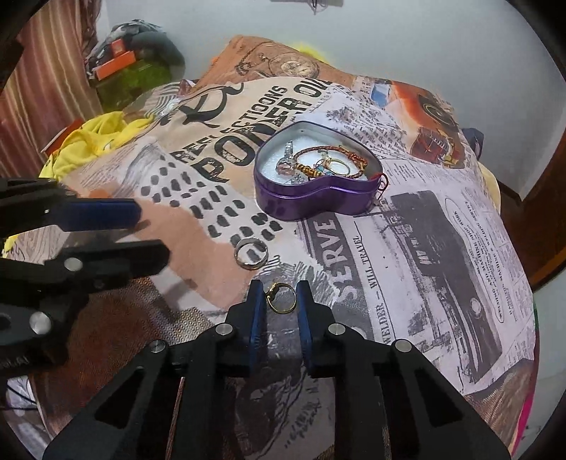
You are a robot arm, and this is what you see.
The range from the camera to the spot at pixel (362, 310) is 11.2 centimeters.
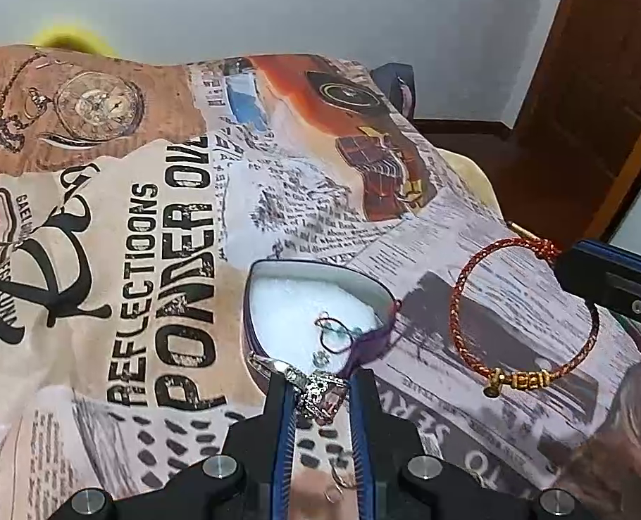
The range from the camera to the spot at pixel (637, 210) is 100.9 centimeters.
